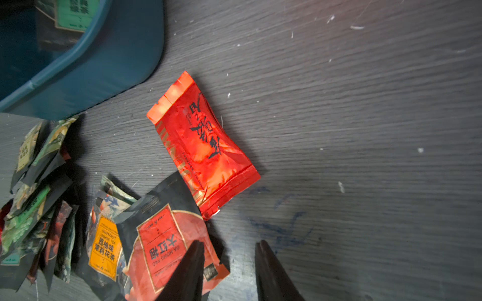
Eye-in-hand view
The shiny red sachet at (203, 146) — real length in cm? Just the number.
9.8
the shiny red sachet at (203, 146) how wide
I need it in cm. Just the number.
4.6
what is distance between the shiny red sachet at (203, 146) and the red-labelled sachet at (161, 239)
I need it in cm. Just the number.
7.5
